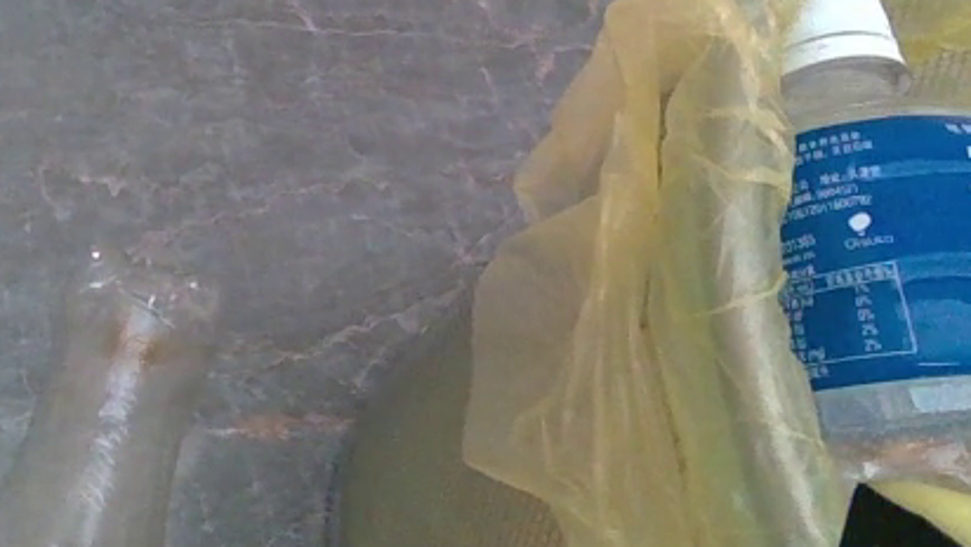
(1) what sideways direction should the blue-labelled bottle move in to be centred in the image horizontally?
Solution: left
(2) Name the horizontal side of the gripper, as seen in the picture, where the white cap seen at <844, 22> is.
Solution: right
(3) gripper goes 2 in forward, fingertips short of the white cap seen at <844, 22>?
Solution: yes
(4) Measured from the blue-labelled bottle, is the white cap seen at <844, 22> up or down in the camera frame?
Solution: up
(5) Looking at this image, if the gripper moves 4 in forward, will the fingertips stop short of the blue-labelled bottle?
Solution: no
